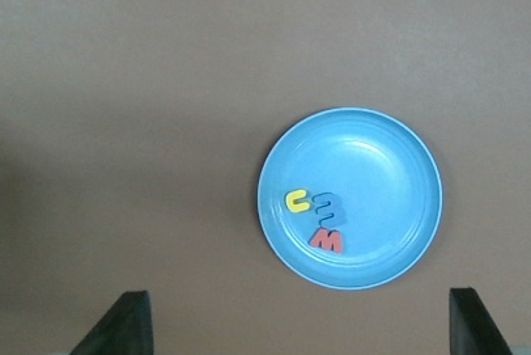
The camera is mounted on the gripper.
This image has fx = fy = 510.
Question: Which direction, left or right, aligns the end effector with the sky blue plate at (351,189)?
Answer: right

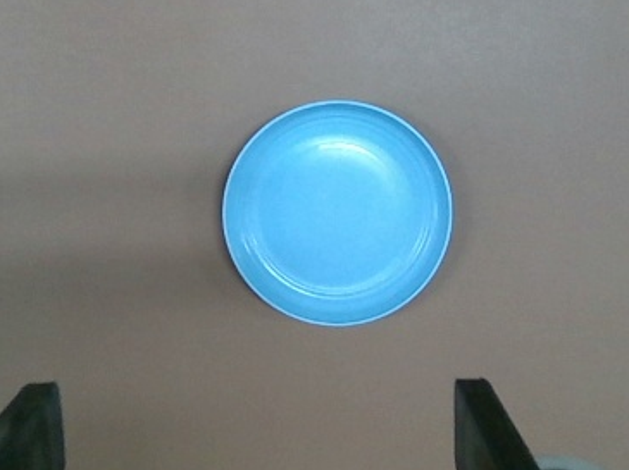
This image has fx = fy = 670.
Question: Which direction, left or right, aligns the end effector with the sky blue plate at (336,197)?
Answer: right

